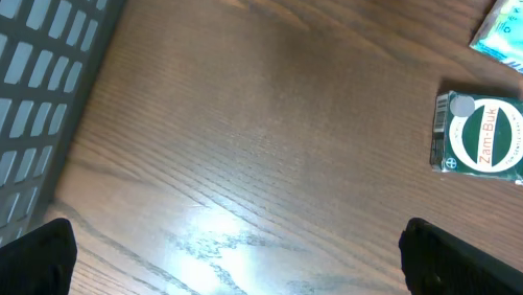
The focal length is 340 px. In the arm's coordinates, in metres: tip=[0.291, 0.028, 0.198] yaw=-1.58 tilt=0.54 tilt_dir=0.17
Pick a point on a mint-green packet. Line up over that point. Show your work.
Mint-green packet: at (520, 36)
Going straight down, the gripper lands at: (257, 175)
Offset right in the picture ≈ 0.199 m
Offset up in the picture ≈ 0.110 m
Picture right, in the arm's axes = (cos(yaw), sin(yaw)) = (cos(-1.58), sin(-1.58)) = (-0.009, -1.000)
Picture up, in the arm's axes = (-sin(yaw), cos(yaw)) = (1.000, -0.009)
Move = offset right · picture right + offset up · picture up = 0.199 · (-0.009, -1.000) + 0.110 · (1.000, -0.009) = (0.108, -0.200) m
Target = tip + move = (0.291, 0.028) + (0.108, -0.200) = (0.399, -0.172) m
Length of the move = √(0.108² + (-0.200)²) = 0.227 m
Lined up already (within 0.02 m)? 0.227 ≥ 0.02, so no
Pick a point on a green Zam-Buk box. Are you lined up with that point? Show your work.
Green Zam-Buk box: at (483, 123)
Going straight down, the gripper lands at: (257, 175)
Offset right in the picture ≈ 0.174 m
Offset up in the picture ≈ 0.044 m
Picture right, in the arm's axes = (cos(yaw), sin(yaw)) = (cos(-1.58), sin(-1.58)) = (-0.009, -1.000)
Picture up, in the arm's axes = (-sin(yaw), cos(yaw)) = (1.000, -0.009)
Move = offset right · picture right + offset up · picture up = 0.174 · (-0.009, -1.000) + 0.044 · (1.000, -0.009) = (0.042, -0.174) m
Target = tip + move = (0.291, 0.028) + (0.042, -0.174) = (0.333, -0.146) m
Length of the move = √(0.042² + (-0.174)²) = 0.179 m
Lined up (within 0.02 m)? 0.179 ≥ 0.02, so no
